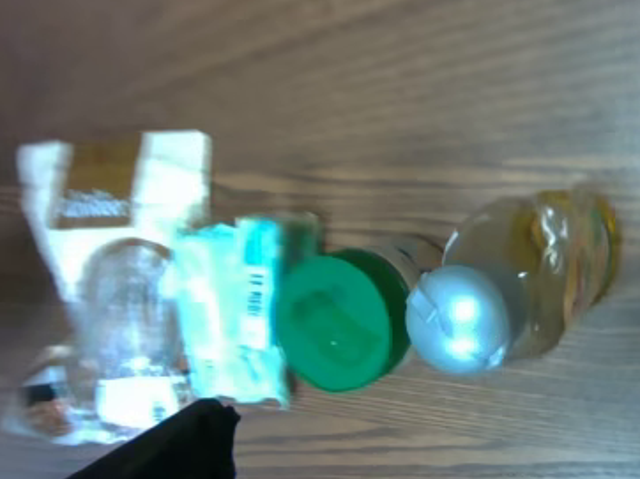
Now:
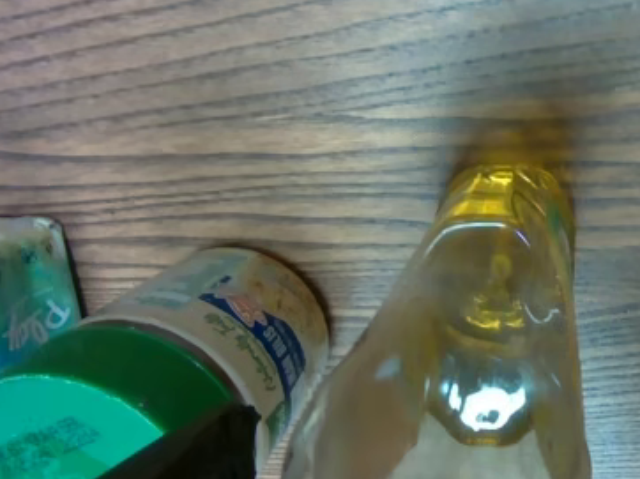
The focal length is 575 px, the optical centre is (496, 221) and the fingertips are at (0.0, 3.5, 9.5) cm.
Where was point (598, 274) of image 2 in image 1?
[635, 272]
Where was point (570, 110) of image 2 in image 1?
[619, 164]
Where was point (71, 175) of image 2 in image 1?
[332, 190]
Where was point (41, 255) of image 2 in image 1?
[310, 232]
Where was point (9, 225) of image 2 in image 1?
[297, 214]
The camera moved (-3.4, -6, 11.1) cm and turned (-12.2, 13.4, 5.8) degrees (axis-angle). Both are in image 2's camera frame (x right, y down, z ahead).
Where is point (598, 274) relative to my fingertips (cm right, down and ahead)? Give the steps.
Match in image 1: (635, 272)
Lens distortion: small
Without the rotation = (635, 272) rotated by (12.2, -13.4, -5.8) degrees = (496, 142)
Shift in y = 142 − 274 = -132 px
Pixels from centre = 142 − 221 = -79 px
Depth = (focal length × move down − pixels from centre × move ahead) / shift = (575 × (-6) − (-79) × 11.1) / (-132) = (-3450 − (-876.9)) / (-132) = -2573.1 / (-132) = 19.5 cm
Right of the camera = (x − centre x) × depth / focal length = (598 − 496) × 19.5 / 575 = 3.5 cm
Down from the camera = (y − centre y) × depth / focal length = (274 − 221) × 19.5 / 575 = 1.8 cm
From the fingertips = (right, down, depth) − fingertips = (3.5, 1.8, 19.5) − (0.0, 3.5, 9.5) = (3.5, -1.7, 10.0) cm
Is that point where the fingertips would close? no
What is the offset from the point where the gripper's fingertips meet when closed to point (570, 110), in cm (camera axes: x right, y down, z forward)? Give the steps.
Match in image 1: (619, 164)
Lens distortion: small
Without the rotation = (619, 164) rotated by (12.2, -13.4, -5.8) degrees = (472, 32)
Shift in x = 472 − 570 = -98 px
Pixels from centre = 472 − 496 = -24 px
Depth = (focal length × move right − pixels from centre × move ahead) / shift = (575 × (-3.4) − (-24) × 11.1) / (-98) = (-1955 − (-266.4)) / (-98) = -1688.6 / (-98) = 17.2 cm
Right of the camera = (x − centre x) × depth / focal length = (570 − 496) × 17.2 / 575 = 2.2 cm
Down from the camera = (y − centre y) × depth / focal length = (110 − 221) × 17.2 / 575 = -3.3 cm
From the fingertips = (right, down, depth) − fingertips = (2.2, -3.3, 17.2) − (0.0, 3.5, 9.5) = (2.2, -6.8, 7.7) cm
Is that point where the fingertips would close? no
